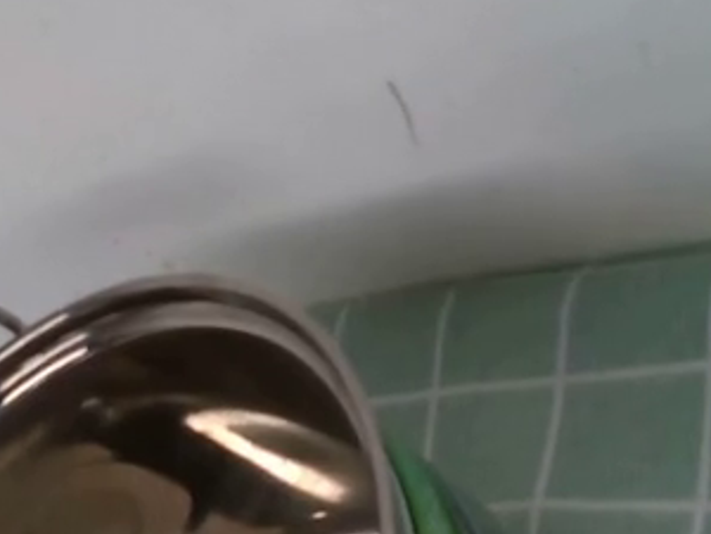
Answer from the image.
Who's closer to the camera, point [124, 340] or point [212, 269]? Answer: point [124, 340]
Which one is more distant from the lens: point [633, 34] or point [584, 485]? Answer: point [584, 485]
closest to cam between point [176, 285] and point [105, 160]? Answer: point [176, 285]
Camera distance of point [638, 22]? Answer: 0.356 m
